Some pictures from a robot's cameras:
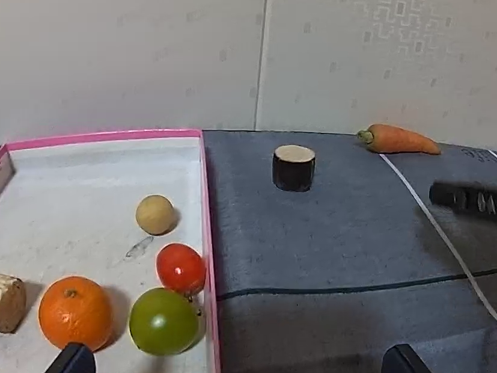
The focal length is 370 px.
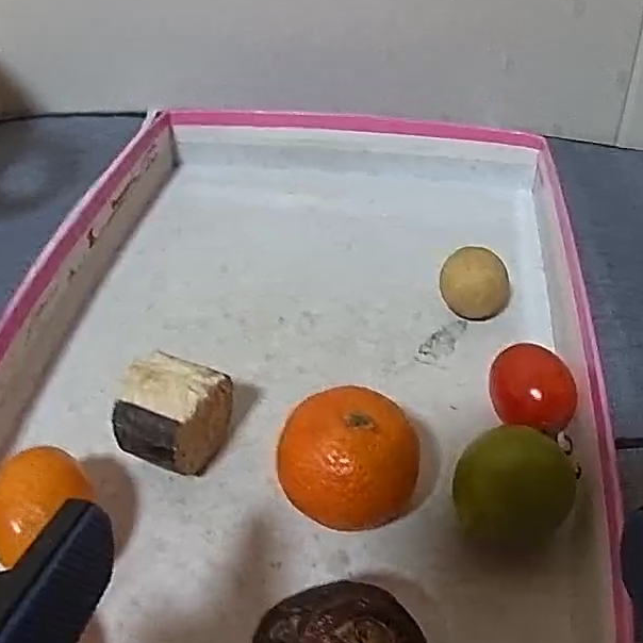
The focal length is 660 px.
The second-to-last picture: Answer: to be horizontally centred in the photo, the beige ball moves right.
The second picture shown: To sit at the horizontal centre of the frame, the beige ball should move left.
